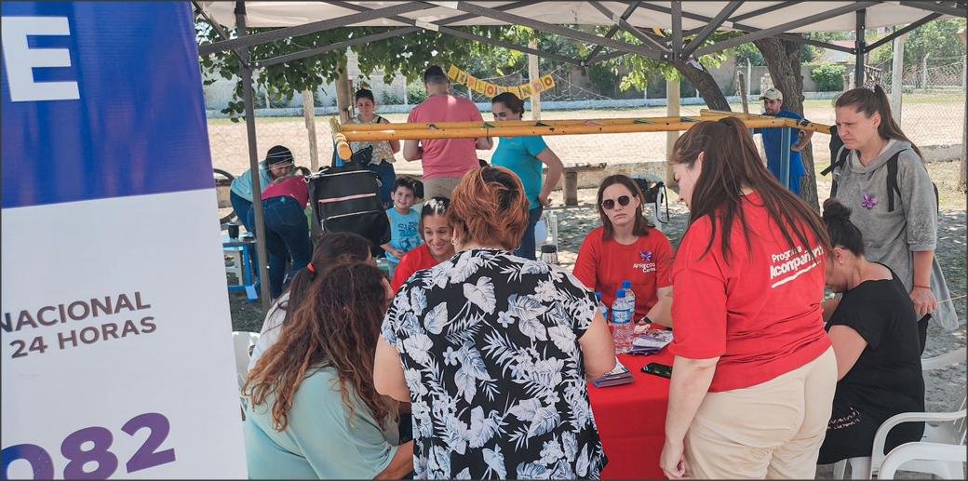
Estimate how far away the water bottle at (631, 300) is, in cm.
331.1
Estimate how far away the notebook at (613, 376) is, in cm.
258.8
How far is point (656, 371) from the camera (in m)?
2.68
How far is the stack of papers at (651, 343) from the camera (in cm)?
300.0
